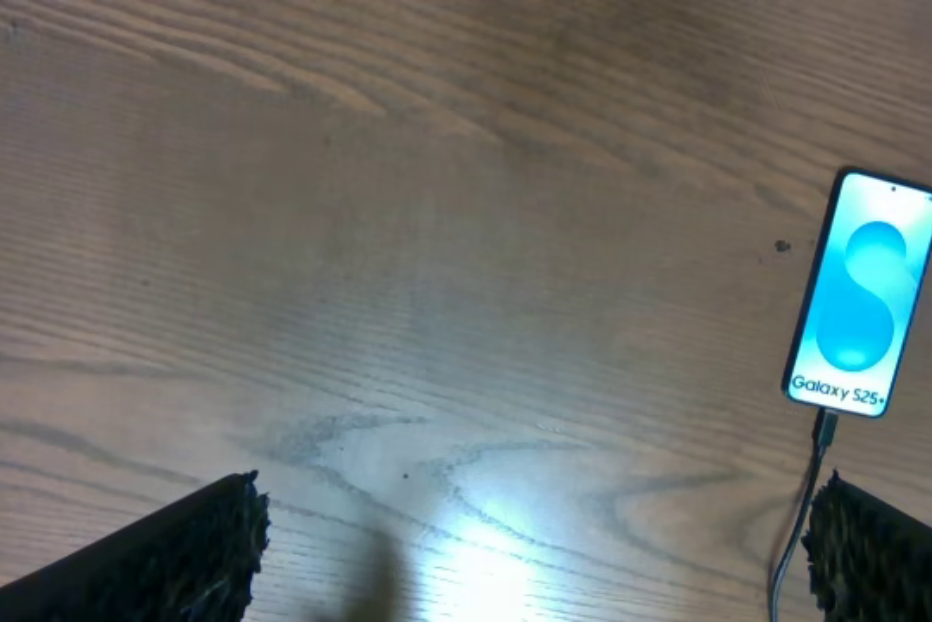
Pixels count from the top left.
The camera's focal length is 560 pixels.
Is it a move to the right to line the TCP up with the phone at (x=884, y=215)?
A. Yes
B. No
A
Along the approach vector, what's the offset from the TCP to the phone?
A. 7.8 inches
B. 11.5 inches
B
